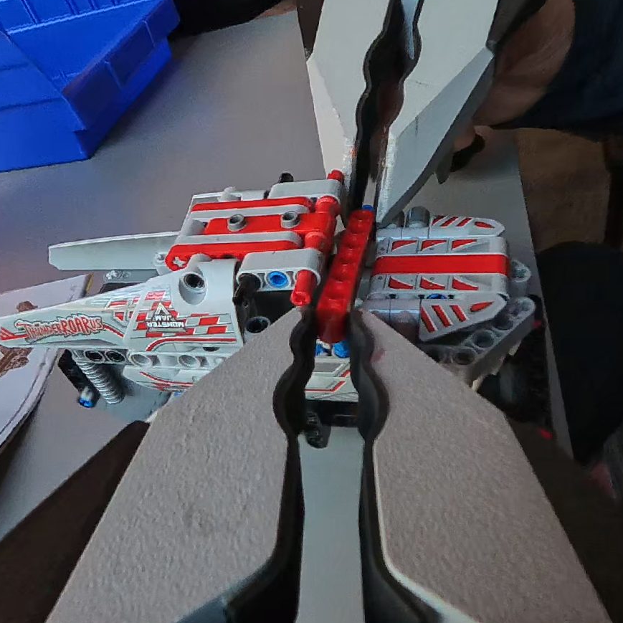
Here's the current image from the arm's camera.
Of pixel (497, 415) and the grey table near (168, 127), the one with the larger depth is the grey table near (168, 127).
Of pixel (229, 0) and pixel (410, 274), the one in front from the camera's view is pixel (410, 274).
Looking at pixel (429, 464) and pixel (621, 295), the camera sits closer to pixel (429, 464).
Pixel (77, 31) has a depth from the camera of 60.7cm.
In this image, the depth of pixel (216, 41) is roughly 59.9cm.
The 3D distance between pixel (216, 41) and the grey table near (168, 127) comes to 16.8cm.
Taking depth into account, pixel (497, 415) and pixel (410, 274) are 7.7cm apart.
